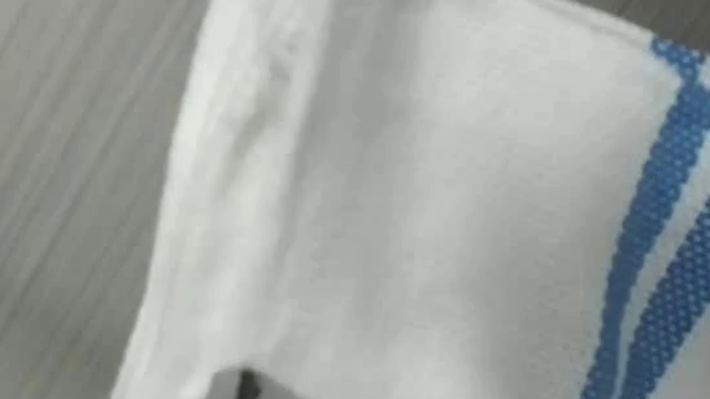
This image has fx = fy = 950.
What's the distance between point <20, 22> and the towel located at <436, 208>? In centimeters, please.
7.6
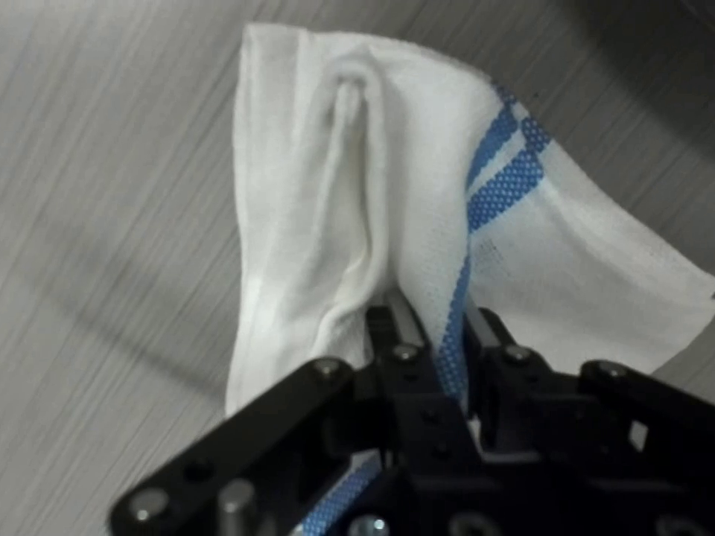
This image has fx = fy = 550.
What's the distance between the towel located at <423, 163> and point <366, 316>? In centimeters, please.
4.4
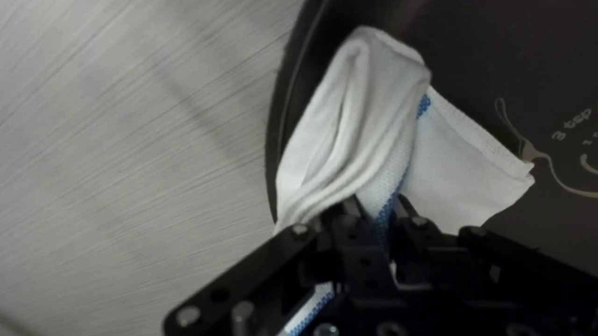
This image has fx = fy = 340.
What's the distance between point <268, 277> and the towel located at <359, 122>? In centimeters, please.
8.1
